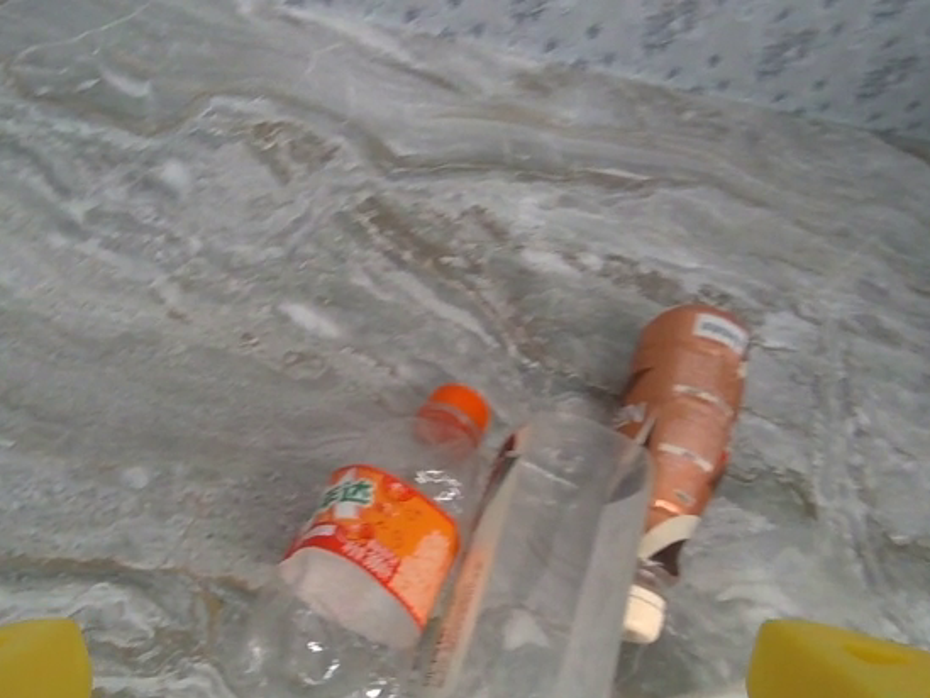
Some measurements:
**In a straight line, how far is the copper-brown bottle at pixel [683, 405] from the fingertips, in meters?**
0.249

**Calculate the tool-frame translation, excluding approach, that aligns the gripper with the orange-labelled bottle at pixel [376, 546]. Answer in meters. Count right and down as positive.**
-0.014, 0.074

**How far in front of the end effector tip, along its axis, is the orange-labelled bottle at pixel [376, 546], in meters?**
0.122

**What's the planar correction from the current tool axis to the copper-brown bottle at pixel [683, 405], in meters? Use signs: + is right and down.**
0.123, 0.059

